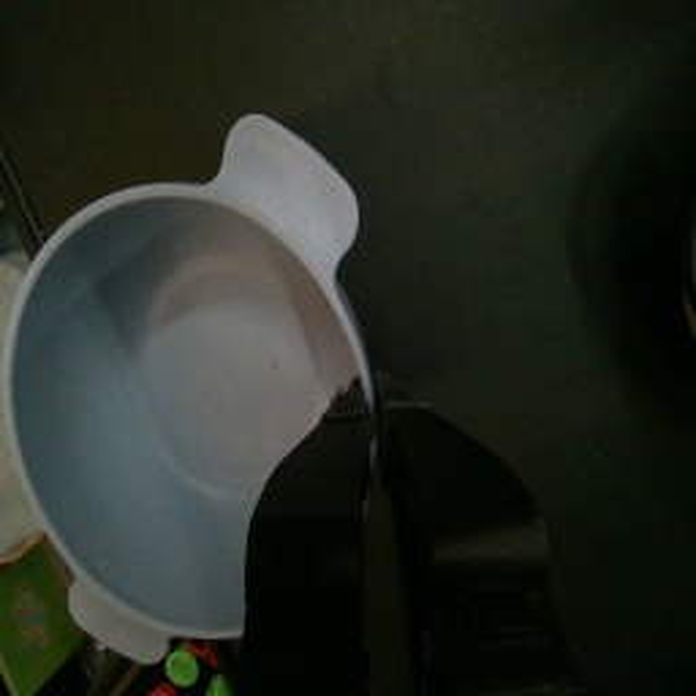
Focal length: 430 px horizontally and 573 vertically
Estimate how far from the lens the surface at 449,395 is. About 19.2 centimeters.
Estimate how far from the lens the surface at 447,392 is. About 19.2 centimeters.
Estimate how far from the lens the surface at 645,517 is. About 19.1 centimeters.
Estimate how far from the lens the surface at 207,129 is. About 18.6 centimeters.
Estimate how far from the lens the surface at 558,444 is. About 19.0 centimeters.
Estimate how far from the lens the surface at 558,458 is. About 19.1 centimeters.
